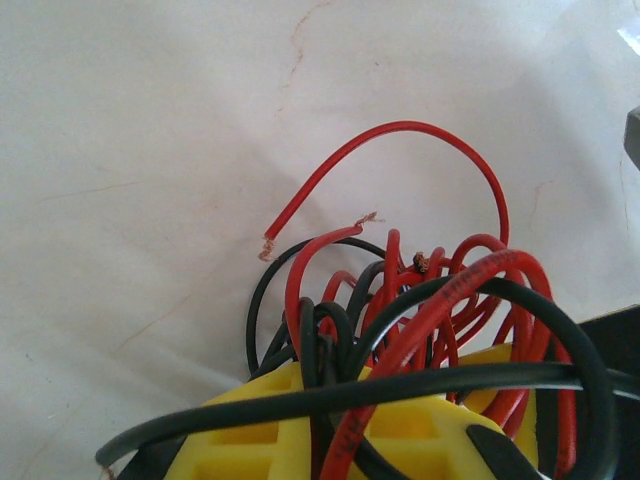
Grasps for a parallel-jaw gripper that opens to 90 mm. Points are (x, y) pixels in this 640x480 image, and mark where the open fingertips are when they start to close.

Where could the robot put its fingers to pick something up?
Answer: [[287, 208], [327, 290]]

